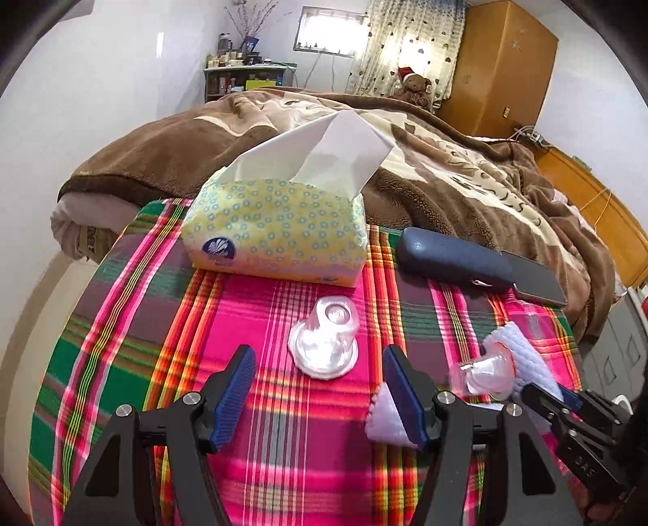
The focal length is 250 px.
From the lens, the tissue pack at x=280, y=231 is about 16.1 centimeters away.
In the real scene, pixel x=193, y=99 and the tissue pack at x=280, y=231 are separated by 208.9 centimeters, point to point.
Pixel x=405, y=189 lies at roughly 36.5 centimeters from the camera.
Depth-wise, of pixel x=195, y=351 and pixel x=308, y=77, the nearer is pixel x=195, y=351.
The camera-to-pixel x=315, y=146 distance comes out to 14.3 centimeters.
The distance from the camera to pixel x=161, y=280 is 17.3 centimeters.
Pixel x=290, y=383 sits 14.3 centimeters from the camera.
